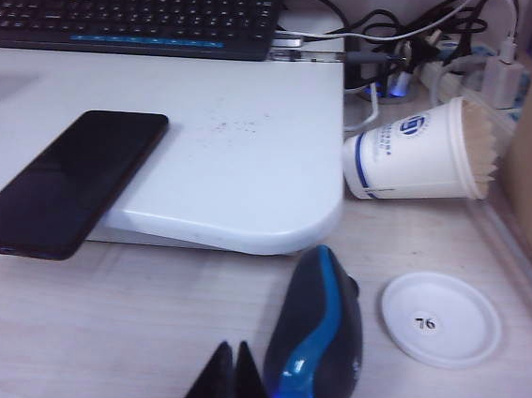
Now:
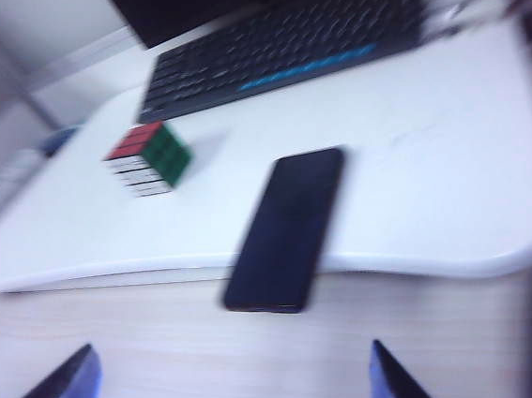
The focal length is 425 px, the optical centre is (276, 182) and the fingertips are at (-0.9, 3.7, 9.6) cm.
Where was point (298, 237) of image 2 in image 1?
[88, 186]
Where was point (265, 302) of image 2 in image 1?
[17, 243]
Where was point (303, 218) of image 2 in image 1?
[100, 169]
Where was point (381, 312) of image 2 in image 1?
[161, 287]
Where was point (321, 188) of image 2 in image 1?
[132, 146]
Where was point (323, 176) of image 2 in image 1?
[138, 135]
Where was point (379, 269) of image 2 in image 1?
[167, 235]
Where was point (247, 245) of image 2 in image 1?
[19, 183]
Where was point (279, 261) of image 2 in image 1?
[54, 205]
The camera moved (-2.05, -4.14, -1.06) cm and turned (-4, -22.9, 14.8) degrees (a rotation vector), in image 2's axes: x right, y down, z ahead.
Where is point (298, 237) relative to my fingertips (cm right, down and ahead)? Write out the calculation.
In image 1: (88, 186)
Lens distortion: small
With the camera's turn undone = (88, 186) rotated by (4, 22.9, -14.8) degrees = (270, 180)
Shift in y = 180 - 237 = -57 px
Pixels from centre = 180 - 182 = -2 px
Depth = (focal length * move down - pixels from centre * move ahead) / shift = (425 * (-4.14) - (-2) * (-1.06)) / (-57) = (-1759.5 - 2.12) / (-57) = -1761.62 / (-57) = 30.9 cm
Right of the camera = (x - centre x) * depth / focal length = (298 - 276) * 30.9 / 425 = 1.6 cm
Down from the camera = (y - centre y) * depth / focal length = (237 - 182) * 30.9 / 425 = 4.0 cm
Offset = (right, down, depth) - fingertips = (1.6, 4.0, 30.9) - (-0.9, 3.7, 9.6) = (2.5, 0.3, 21.3) cm
Between the fingers? no
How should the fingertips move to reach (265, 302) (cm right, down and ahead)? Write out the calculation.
In image 1: (17, 243)
Lens distortion: small
With the camera's turn undone = (17, 243) rotated by (4, 22.9, -14.8) degrees = (229, 242)
Shift in y = 242 - 302 = -60 px
Pixels from centre = 242 - 182 = 60 px
Depth = (focal length * move down - pixels from centre * move ahead) / shift = (425 * (-4.14) - 60 * (-1.06)) / (-60) = (-1759.5 - (-63.6)) / (-60) = -1695.9 / (-60) = 28.3 cm
Right of the camera = (x - centre x) * depth / focal length = (265 - 276) * 28.3 / 425 = -0.7 cm
Down from the camera = (y - centre y) * depth / focal length = (302 - 182) * 28.3 / 425 = 8.0 cm
Offset = (right, down, depth) - fingertips = (-0.7, 8.0, 28.3) - (-0.9, 3.7, 9.6) = (0.2, 4.3, 18.7) cm
Between the fingers? no
